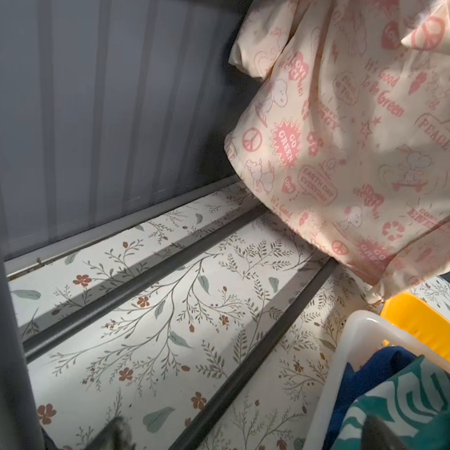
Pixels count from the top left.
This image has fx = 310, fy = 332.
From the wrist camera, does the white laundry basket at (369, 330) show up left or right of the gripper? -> right
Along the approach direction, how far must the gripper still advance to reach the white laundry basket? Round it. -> 0.23m
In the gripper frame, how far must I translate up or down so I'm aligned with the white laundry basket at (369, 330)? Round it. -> 0.15m down
